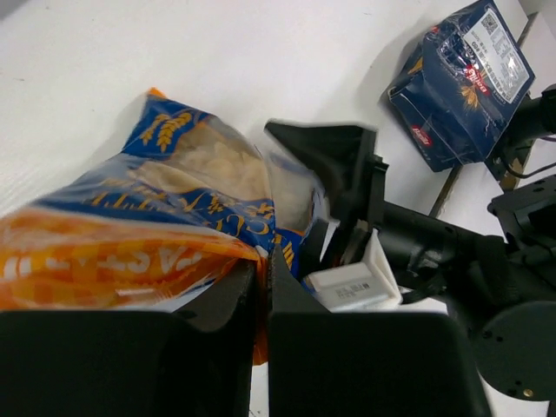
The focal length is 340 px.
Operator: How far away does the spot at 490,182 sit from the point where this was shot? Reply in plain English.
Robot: The camera is 53.6 cm from the spot at 490,182.
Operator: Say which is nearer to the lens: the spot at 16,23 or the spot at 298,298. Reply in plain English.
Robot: Closer: the spot at 298,298
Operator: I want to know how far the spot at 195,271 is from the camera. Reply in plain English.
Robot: 13.2 cm, roughly.
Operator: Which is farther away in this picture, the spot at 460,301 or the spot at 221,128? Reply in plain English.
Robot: Looks like the spot at 221,128.
